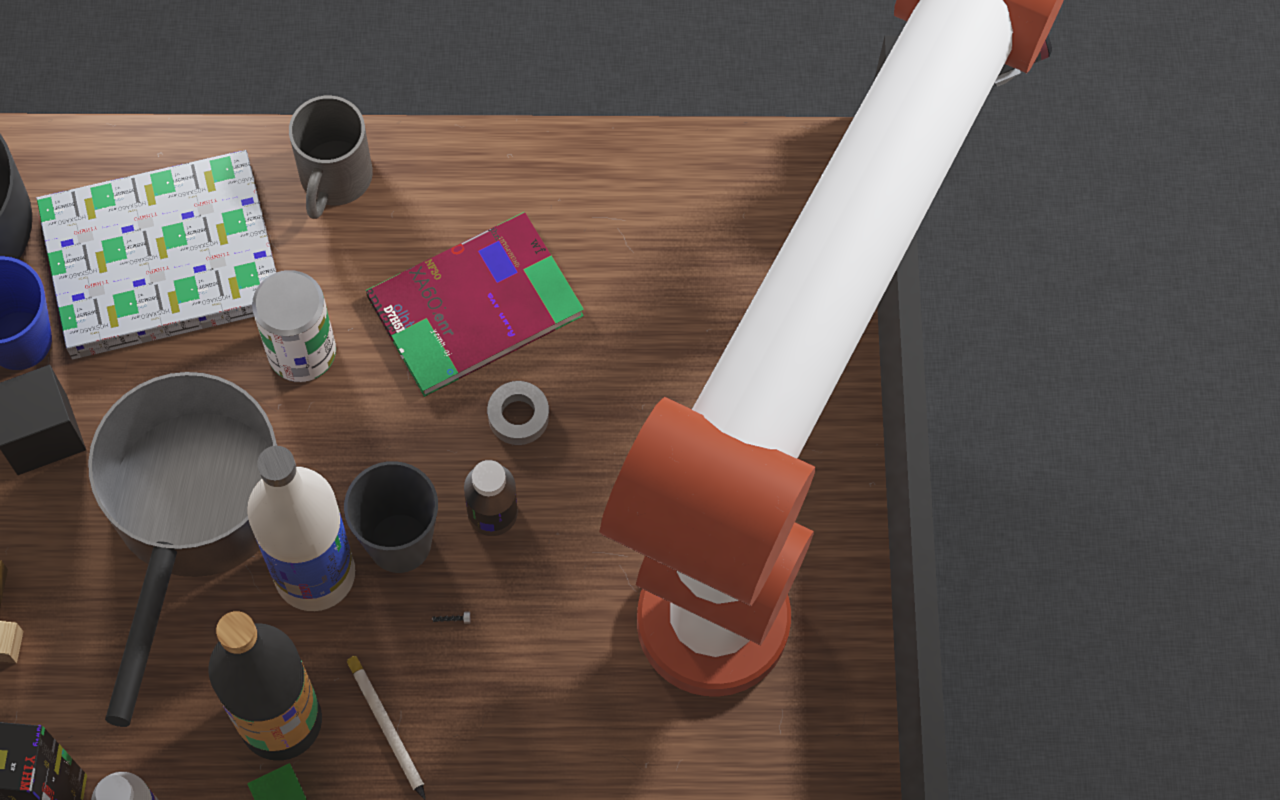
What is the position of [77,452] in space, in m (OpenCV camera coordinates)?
(-0.533, 0.050, 2.230)

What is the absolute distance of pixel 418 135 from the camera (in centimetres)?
236.4

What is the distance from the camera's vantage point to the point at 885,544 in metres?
2.219

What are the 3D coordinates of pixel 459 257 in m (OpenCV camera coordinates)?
(-0.176, -0.139, 2.298)

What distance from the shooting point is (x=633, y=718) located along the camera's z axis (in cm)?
215.3

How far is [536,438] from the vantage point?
2.247 metres

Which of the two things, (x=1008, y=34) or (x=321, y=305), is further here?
(x=321, y=305)

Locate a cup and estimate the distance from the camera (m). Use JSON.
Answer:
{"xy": [393, 514], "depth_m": 2.212}

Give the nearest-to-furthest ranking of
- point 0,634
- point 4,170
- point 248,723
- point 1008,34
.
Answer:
point 1008,34 → point 248,723 → point 0,634 → point 4,170

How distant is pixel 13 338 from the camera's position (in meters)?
2.169

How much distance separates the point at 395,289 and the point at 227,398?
0.661 ft

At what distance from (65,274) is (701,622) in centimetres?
71.8

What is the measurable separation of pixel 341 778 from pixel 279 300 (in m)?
0.439

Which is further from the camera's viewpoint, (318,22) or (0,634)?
(318,22)

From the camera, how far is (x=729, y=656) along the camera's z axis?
2140 millimetres

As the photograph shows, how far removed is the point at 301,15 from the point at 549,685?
151.8cm

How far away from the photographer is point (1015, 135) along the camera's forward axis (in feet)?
10.945

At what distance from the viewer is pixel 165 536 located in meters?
2.201

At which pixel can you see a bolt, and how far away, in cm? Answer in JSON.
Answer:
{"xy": [454, 618], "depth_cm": 217.5}
